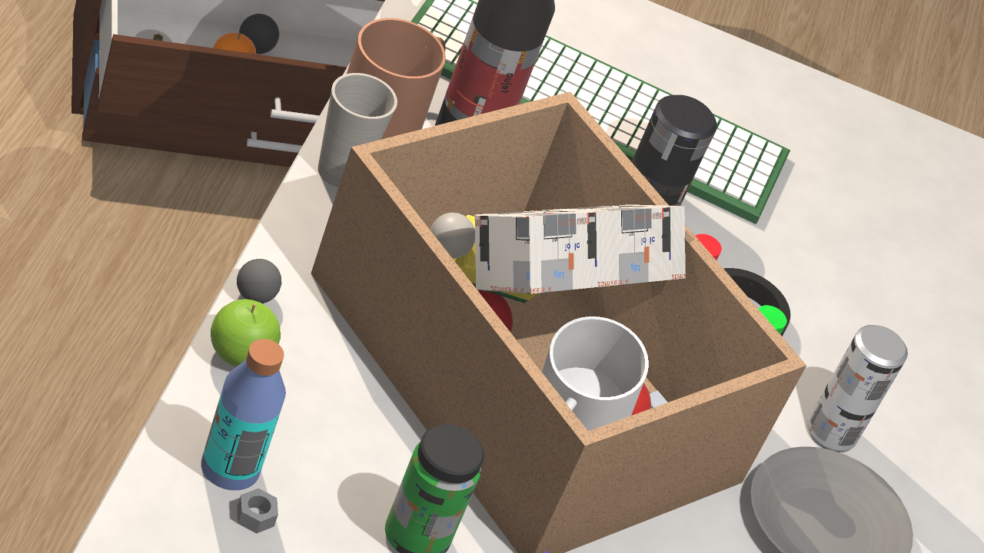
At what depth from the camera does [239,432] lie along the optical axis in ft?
6.64

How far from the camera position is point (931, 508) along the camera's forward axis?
2.30m

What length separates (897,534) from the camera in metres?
2.24

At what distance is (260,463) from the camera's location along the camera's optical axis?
2067mm

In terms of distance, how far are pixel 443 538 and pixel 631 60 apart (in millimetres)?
795

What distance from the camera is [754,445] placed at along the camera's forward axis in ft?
7.23

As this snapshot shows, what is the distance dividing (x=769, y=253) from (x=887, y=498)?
342mm

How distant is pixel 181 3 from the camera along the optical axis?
3353 millimetres

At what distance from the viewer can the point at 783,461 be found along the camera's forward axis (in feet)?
7.42

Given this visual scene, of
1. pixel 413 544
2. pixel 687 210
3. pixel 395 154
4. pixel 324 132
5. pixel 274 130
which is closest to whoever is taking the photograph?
pixel 413 544

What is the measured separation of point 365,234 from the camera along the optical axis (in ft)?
7.19

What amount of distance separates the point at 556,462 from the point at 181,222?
1382mm

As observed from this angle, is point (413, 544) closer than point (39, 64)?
Yes

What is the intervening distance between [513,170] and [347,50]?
44.25 inches

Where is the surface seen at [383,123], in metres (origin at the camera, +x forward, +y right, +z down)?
(2.326, -0.107, -0.151)

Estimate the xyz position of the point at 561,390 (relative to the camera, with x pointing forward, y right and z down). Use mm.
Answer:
(2110, 62, 102)

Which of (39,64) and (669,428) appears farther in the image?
(39,64)
